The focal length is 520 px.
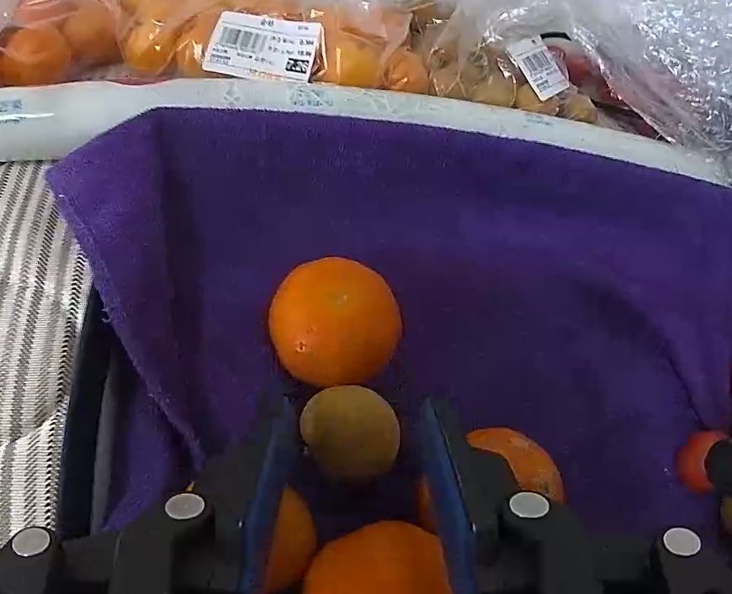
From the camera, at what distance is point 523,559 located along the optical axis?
0.071 metres

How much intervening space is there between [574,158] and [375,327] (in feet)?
0.446

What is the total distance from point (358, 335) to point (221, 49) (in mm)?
177

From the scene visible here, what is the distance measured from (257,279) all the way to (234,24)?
150mm

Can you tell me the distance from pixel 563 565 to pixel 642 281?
0.189 m

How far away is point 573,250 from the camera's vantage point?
219 millimetres

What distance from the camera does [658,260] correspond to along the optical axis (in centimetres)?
22.8

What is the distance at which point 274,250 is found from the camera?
18.6 cm

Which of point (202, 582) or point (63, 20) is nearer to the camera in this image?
point (202, 582)

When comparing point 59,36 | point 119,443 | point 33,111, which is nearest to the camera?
point 119,443

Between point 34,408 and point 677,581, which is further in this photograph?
point 34,408

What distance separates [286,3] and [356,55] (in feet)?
0.175

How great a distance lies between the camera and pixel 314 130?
189 mm

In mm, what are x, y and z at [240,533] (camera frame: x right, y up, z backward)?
(-20, -38, -74)

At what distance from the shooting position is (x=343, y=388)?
142mm

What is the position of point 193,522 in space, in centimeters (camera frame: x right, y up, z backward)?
(-2.7, -3.6, -7.4)

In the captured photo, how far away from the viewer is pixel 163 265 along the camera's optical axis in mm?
152

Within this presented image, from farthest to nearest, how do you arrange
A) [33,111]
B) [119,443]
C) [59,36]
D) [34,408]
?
[59,36], [33,111], [34,408], [119,443]

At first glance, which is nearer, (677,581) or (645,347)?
(677,581)

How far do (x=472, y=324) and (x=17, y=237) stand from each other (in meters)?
0.183

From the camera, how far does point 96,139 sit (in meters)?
0.160

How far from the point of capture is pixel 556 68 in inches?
10.62

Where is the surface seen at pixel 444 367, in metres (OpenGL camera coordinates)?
(0.027, -0.024, -0.175)
